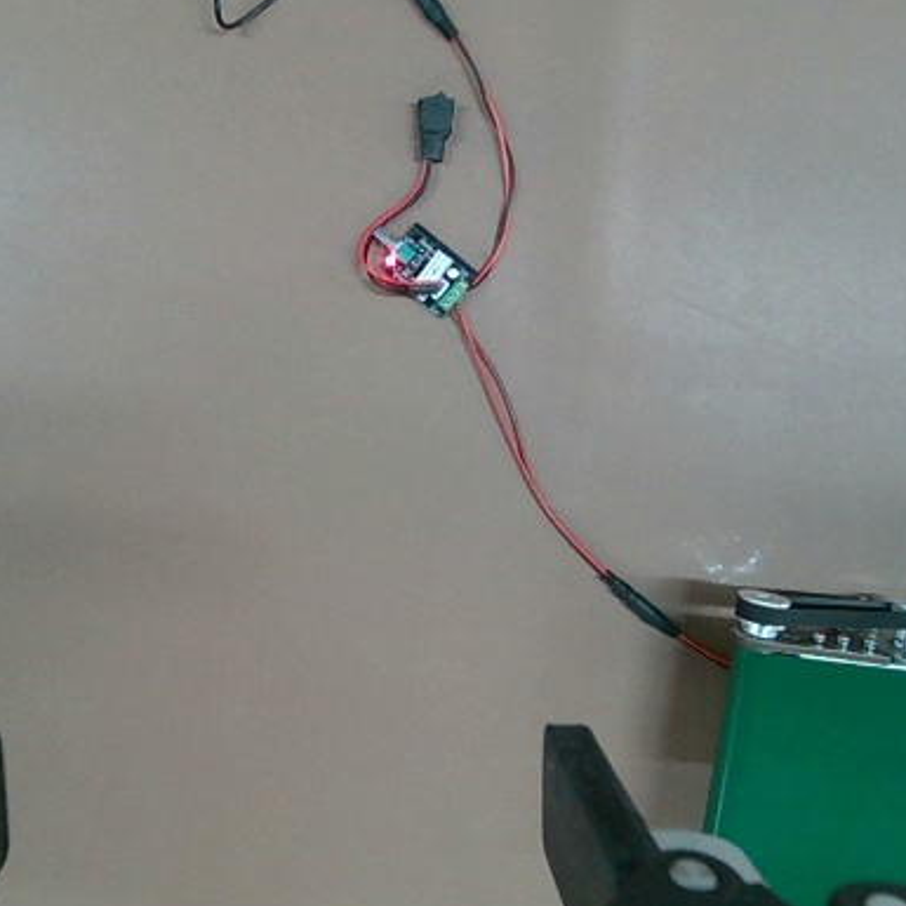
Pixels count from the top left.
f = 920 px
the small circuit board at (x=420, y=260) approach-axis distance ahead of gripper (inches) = 15.3
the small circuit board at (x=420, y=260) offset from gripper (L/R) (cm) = 5.9 to the right
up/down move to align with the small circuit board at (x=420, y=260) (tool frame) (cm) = 11.5 up
